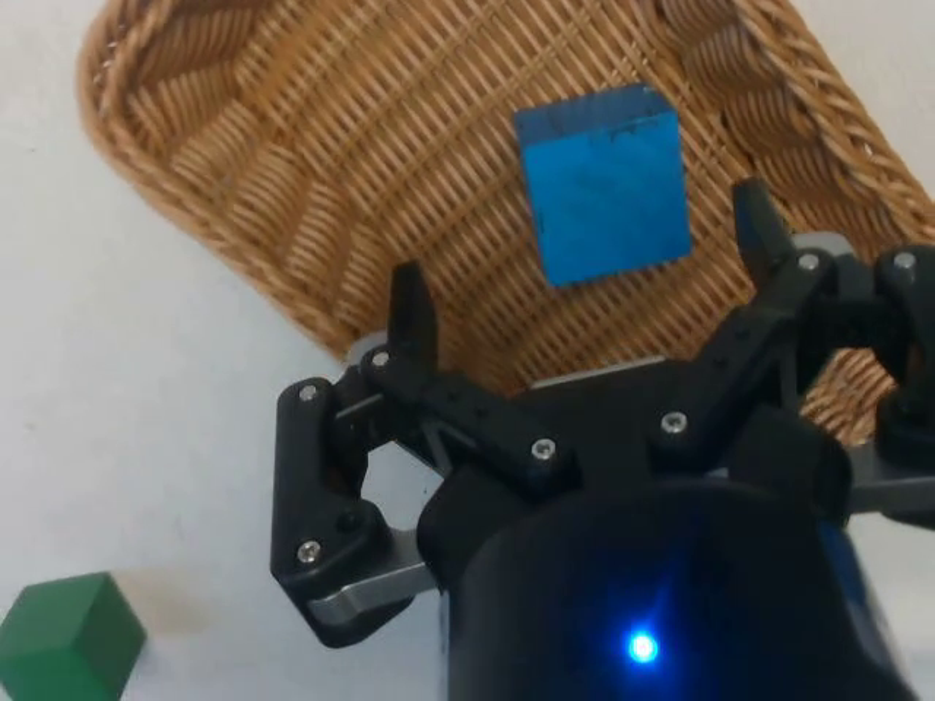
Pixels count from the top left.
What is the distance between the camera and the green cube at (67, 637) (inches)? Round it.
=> 17in.
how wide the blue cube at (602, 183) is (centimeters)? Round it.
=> 5cm.
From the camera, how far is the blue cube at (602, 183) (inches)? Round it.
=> 11in.
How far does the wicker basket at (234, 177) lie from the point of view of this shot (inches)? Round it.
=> 12in.
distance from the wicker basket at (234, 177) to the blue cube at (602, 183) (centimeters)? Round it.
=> 13cm.
